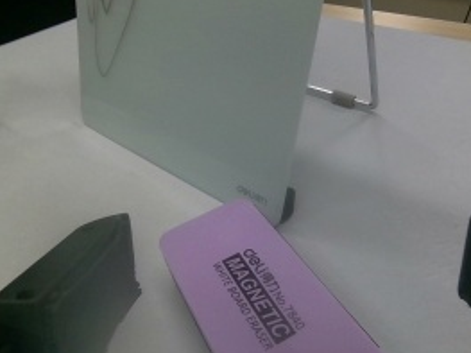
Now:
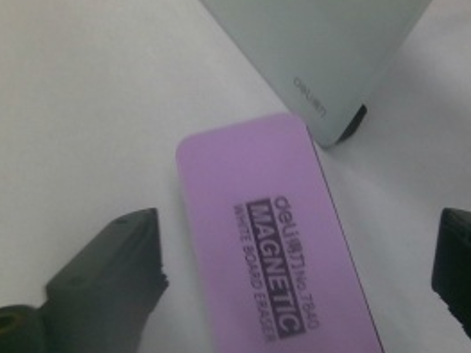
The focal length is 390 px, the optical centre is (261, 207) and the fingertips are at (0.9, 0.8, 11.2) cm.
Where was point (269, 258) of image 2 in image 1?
[250, 290]
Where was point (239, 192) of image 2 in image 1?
[215, 255]
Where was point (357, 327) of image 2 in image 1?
[335, 316]
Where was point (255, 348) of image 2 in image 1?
out of view
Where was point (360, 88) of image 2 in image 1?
[282, 175]
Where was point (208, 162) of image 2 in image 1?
[186, 243]
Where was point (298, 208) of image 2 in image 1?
[263, 254]
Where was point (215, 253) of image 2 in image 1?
[206, 298]
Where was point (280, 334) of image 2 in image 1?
[275, 340]
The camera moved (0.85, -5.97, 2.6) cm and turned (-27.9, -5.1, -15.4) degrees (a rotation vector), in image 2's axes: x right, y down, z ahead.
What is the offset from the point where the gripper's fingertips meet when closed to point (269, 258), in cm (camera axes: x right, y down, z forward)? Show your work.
In image 1: (250, 290)
Lens distortion: small
With the camera's turn undone = (250, 290) rotated by (27.9, 5.1, 15.4) degrees = (289, 97)
Disparity in y = 97 - 258 = -161 px
Pixels from centre = 97 - 207 = -110 px
Depth = (focal length × move down - pixels from centre × move ahead) / disparity = (390 × (-5.97) - (-110) × 2.6) / (-161) = (-2328.3 - (-286)) / (-161) = -2042.3 / (-161) = 12.7 cm
Right of the camera = (x - centre x) × depth / focal length = (269 - 261) × 12.7 / 390 = 0.3 cm
Down from the camera = (y - centre y) × depth / focal length = (258 - 207) × 12.7 / 390 = 1.7 cm
Offset = (right, down, depth) - fingertips = (0.3, 1.7, 12.7) - (0.9, 0.8, 11.2) = (-0.6, 0.9, 1.5) cm
Between the fingers? maybe
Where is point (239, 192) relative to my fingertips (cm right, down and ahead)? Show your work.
In image 1: (215, 255)
Lens distortion: small
With the camera's turn undone = (215, 255) rotated by (27.9, 5.1, 15.4) degrees = (263, 50)
Disparity in y = 50 - 192 = -142 px
Pixels from centre = 50 - 207 = -157 px
Depth = (focal length × move down - pixels from centre × move ahead) / disparity = (390 × (-5.97) - (-157) × 2.6) / (-142) = (-2328.3 - (-408.2)) / (-142) = -1920.1 / (-142) = 13.5 cm
Right of the camera = (x - centre x) × depth / focal length = (239 - 261) × 13.5 / 390 = -0.8 cm
Down from the camera = (y - centre y) × depth / focal length = (192 - 207) × 13.5 / 390 = -0.5 cm
Offset = (right, down, depth) - fingertips = (-0.8, -0.5, 13.5) - (0.9, 0.8, 11.2) = (-1.7, -1.3, 2.3) cm
Between the fingers? no
